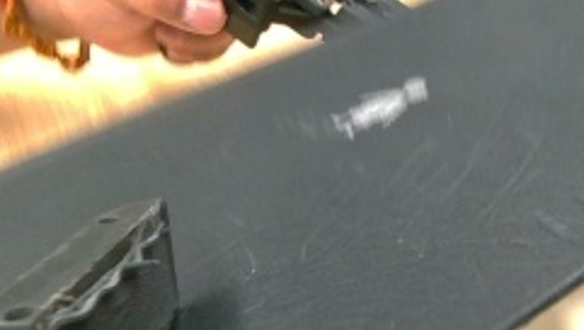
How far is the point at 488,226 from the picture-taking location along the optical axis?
0.089 metres

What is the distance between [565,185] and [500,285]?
0.026 m

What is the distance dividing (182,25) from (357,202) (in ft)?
0.514

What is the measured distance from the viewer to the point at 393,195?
104mm

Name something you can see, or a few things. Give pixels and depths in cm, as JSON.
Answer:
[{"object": "cover", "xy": [449, 158], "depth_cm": 10.9}]

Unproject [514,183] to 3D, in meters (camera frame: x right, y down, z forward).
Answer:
(0.042, 0.003, 0.095)

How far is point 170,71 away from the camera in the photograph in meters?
0.374

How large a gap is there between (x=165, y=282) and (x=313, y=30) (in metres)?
0.170

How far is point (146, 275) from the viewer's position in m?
0.080

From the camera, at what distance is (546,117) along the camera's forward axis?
112 mm

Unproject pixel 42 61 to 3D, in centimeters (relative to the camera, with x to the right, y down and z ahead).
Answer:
(-17.6, -7.3, 40.3)

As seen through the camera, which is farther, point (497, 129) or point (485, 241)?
point (497, 129)

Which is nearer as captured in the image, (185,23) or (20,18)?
(185,23)

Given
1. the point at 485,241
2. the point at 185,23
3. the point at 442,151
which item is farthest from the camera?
the point at 185,23

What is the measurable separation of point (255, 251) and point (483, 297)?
0.145ft

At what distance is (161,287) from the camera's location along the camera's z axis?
0.085 m

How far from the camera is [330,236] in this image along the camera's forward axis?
0.327ft

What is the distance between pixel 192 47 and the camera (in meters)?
0.281
